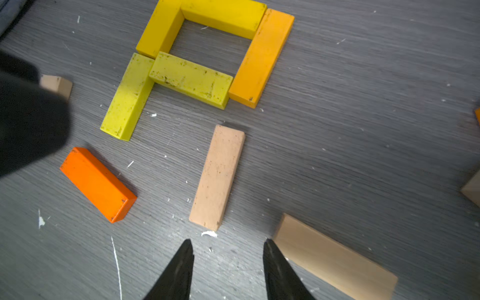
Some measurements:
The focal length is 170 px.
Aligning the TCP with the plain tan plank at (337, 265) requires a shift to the right.
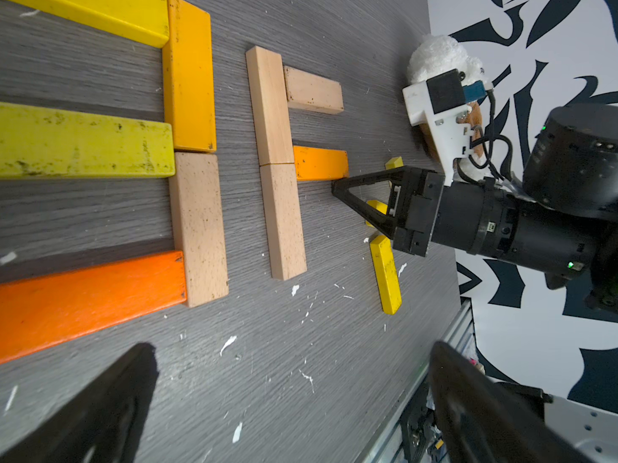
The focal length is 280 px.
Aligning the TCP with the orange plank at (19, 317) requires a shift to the left.
